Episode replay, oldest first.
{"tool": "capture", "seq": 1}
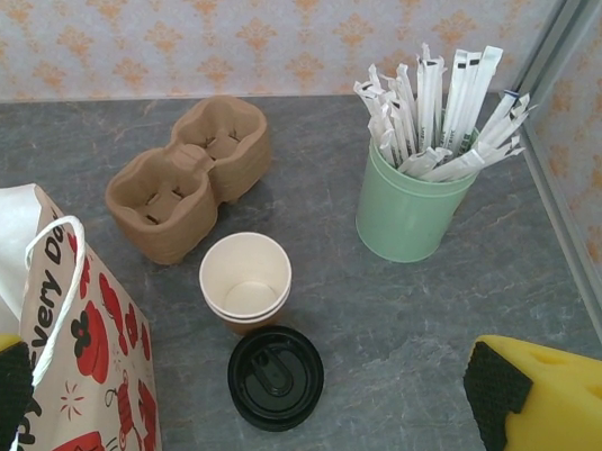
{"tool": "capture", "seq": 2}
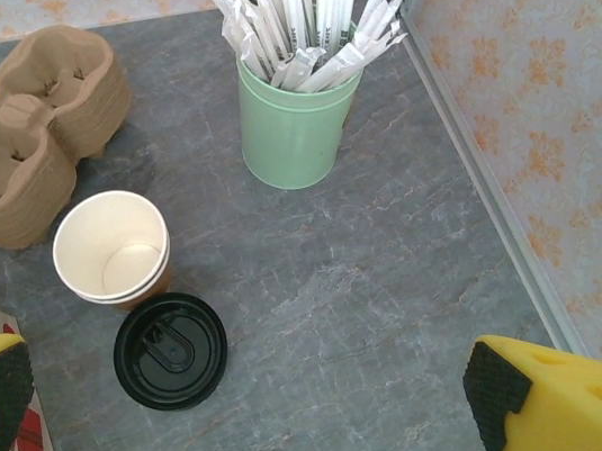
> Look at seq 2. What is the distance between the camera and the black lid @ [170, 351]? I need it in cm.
36.3
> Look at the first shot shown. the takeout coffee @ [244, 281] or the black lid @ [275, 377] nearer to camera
black lid
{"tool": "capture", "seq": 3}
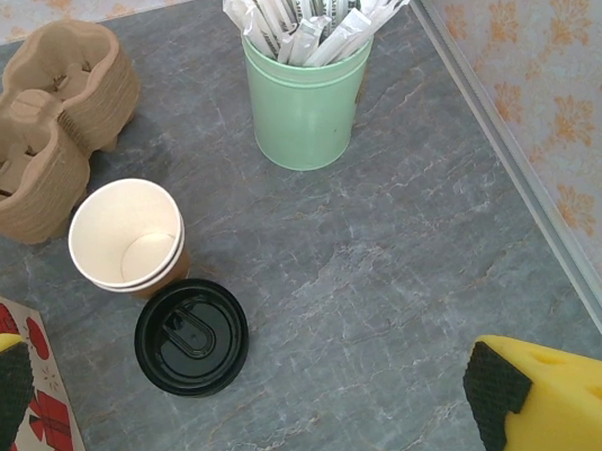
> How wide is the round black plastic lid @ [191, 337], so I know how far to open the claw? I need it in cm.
9.1
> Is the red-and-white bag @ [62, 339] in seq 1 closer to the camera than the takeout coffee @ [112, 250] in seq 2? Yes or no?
yes
